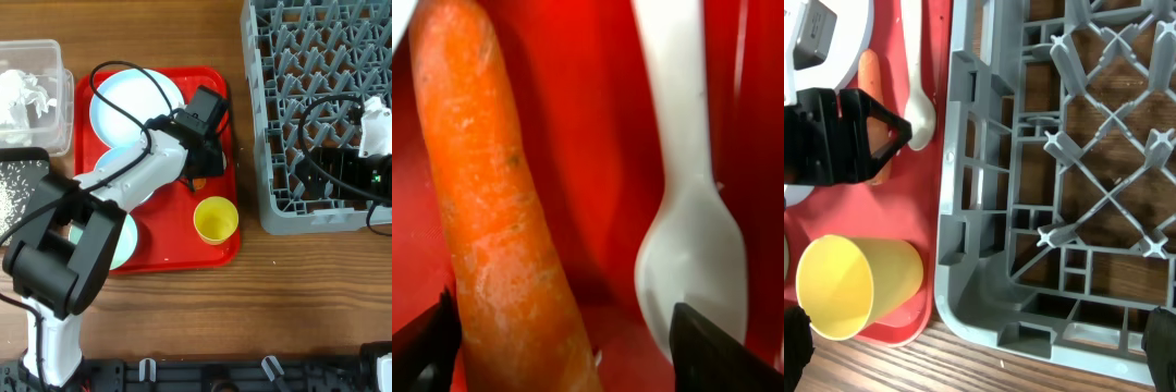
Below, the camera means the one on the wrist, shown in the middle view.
How far ahead of the fingertips is the flat red tray at [586, 98], measured along the gripper's pointing direction? Reply in plain English.
Answer:
2.5 cm in the pointing direction.
For the long orange carrot at [488, 207], what's the left/right correction for the gripper? Reply in plain English.
Answer:
1.4 cm to the left, more or less.
Based on the hand-eye camera, up or down to aim at the long orange carrot at [488, 207]? Reply in plain English.
Answer:
Head up to aim at the long orange carrot at [488, 207].
Check whether the white plastic spoon at [688, 251] lies right of the TCP. Reply YES or NO.
Answer:
YES
In the wrist camera image, what side-to-side and up-down translation aligns the tool tip with the flat red tray at [586, 98]? Reply in plain English.
Answer:
About 0.7 cm to the right and 5.4 cm up.
Using the camera on the wrist, should the hand be nudged up or down to point right at the white plastic spoon at [688, 251]? Reply in plain English.
Answer:
Should be up.
